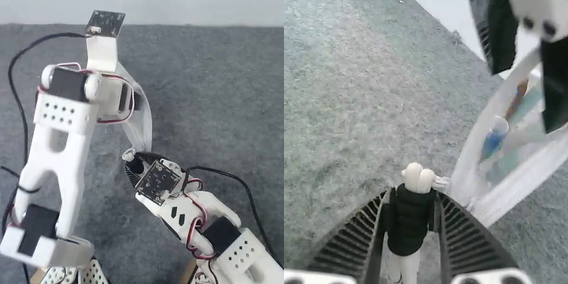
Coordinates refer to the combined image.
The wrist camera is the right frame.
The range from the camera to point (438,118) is 324 mm.
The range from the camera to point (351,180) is 242 mm.
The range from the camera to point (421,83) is 357 mm.
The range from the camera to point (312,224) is 211 mm.
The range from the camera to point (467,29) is 479 mm.
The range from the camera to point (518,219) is 268 mm.
